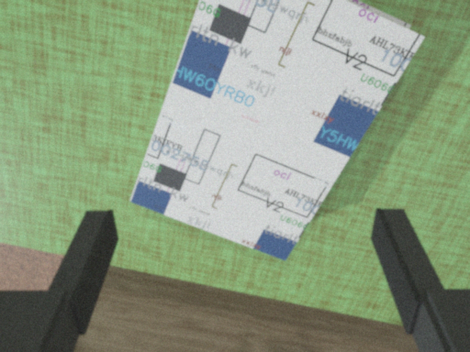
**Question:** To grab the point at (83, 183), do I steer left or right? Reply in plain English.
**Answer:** Confirmed: left.

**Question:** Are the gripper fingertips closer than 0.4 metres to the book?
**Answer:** Yes

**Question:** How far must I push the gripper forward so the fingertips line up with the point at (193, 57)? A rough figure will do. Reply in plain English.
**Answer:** Approximately 0.17 metres.

